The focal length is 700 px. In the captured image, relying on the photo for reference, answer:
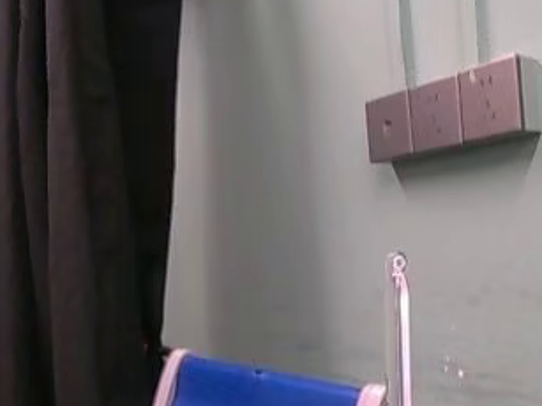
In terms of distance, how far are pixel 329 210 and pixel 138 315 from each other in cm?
33.7

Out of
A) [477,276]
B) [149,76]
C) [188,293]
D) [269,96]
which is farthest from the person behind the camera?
[188,293]

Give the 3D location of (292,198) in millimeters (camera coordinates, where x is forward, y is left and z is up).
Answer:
(1202, -39, 7)

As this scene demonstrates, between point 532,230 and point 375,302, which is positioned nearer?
point 532,230

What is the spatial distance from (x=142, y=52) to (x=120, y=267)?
50.5 cm

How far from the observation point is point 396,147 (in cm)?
92.7

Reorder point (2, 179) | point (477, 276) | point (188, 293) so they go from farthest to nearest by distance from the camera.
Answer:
point (188, 293), point (2, 179), point (477, 276)

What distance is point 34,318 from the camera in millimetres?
1128

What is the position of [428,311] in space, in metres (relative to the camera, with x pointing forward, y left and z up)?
(0.927, -0.215, -0.148)

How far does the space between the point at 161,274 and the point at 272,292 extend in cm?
23.8

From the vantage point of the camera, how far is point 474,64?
0.856 m

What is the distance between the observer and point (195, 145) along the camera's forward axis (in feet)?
4.909

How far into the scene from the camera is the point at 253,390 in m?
0.564

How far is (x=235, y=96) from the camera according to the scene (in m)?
1.358

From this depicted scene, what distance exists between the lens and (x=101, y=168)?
3.550 feet

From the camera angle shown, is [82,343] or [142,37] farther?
[142,37]

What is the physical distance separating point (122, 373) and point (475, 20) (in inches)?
27.82

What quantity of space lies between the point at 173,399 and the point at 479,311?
1.326ft

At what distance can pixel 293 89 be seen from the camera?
3.932ft

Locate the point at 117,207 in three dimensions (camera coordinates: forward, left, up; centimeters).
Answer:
(109.1, 22.9, -0.8)

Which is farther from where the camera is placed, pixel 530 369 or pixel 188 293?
pixel 188 293

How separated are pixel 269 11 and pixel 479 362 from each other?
73.1 cm

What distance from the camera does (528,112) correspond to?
0.758 meters
